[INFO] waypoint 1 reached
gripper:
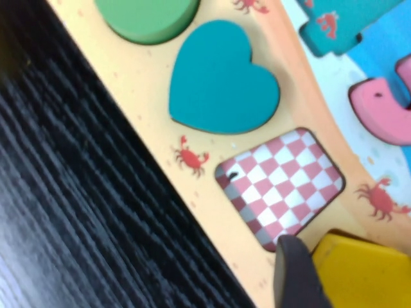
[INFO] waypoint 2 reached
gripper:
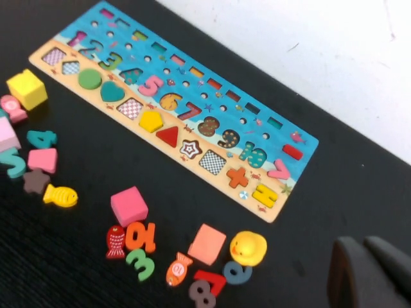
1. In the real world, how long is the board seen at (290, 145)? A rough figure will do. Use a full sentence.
The object referred to as the board seen at (290, 145) is roughly 462 mm long.
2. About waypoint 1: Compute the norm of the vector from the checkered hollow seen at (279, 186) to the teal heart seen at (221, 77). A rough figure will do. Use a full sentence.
The distance of the checkered hollow seen at (279, 186) from the teal heart seen at (221, 77) is about 42 mm.
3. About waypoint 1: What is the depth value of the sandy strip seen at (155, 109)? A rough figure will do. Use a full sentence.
The sandy strip seen at (155, 109) has a depth from the camera of 134 mm.
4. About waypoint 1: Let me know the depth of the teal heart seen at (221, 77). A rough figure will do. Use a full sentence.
From where the picture was taken, the teal heart seen at (221, 77) is about 128 mm away.
